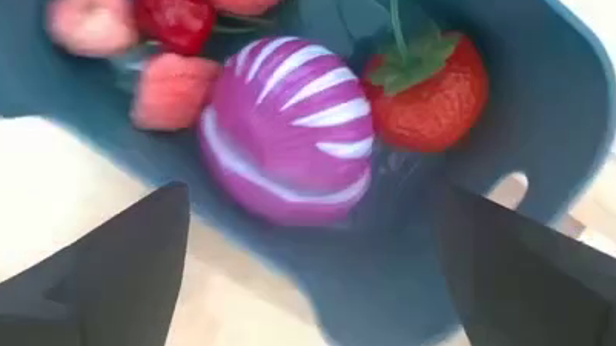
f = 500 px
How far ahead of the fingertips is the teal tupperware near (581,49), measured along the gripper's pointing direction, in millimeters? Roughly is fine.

20

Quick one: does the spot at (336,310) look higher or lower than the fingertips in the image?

lower

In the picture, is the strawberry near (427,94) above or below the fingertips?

above

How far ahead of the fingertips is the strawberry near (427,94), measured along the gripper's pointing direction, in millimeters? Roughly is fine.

39

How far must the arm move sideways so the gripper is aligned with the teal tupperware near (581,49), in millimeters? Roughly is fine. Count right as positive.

63

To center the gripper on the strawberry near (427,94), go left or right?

right

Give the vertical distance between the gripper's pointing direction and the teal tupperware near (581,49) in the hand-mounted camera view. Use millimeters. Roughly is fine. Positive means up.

28

